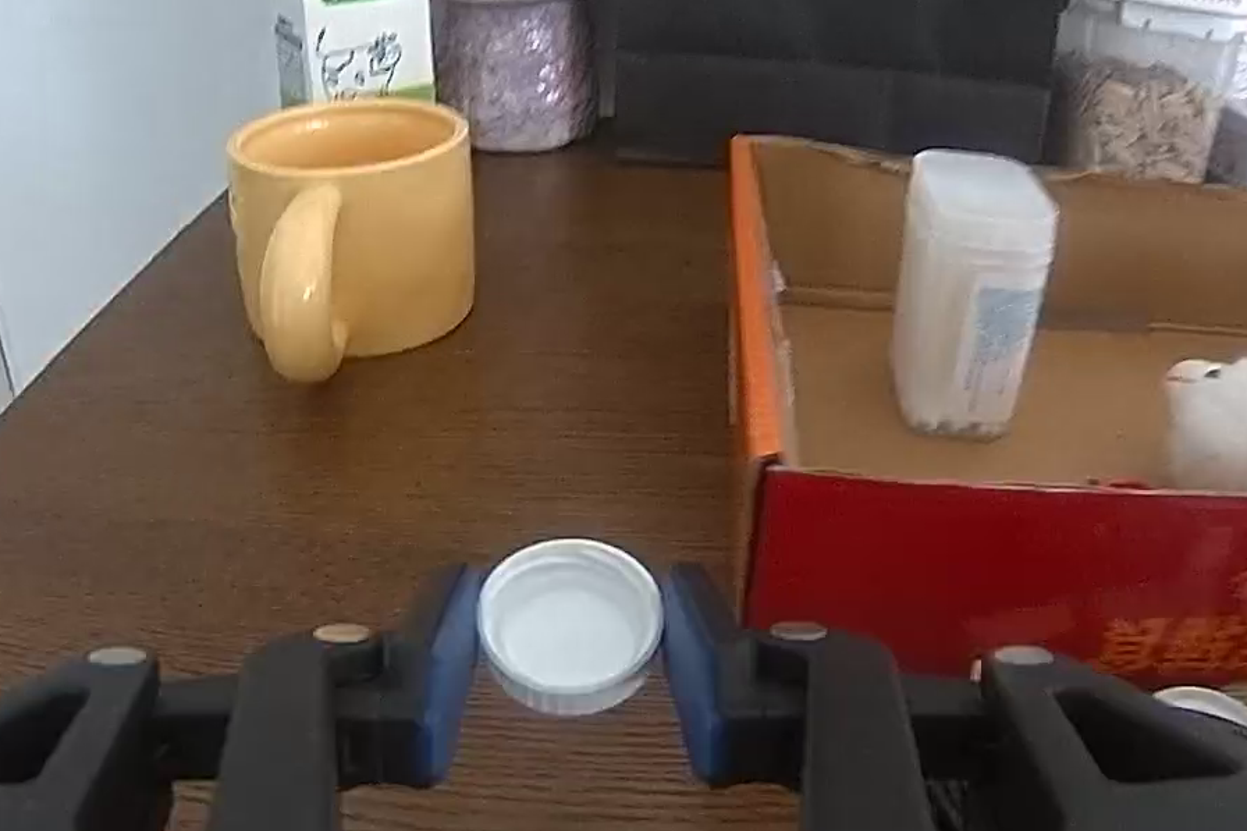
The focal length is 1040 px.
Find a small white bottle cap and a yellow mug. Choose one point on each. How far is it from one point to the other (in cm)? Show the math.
Small white bottle cap: pixel (568, 613), depth ≈ 13.6 cm
Yellow mug: pixel (352, 199), depth ≈ 35.9 cm
Gap in the image plane ≈ 11.4 cm
Depth gap = 35.9 − 13.6 = 22.3 cm
Distance = √(gap in the image plane² + depth gap²) = √(11.4² + 22.3²) = 25.0 cm
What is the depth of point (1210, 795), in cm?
6.2
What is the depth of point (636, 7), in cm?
56.8
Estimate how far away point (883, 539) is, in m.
0.209
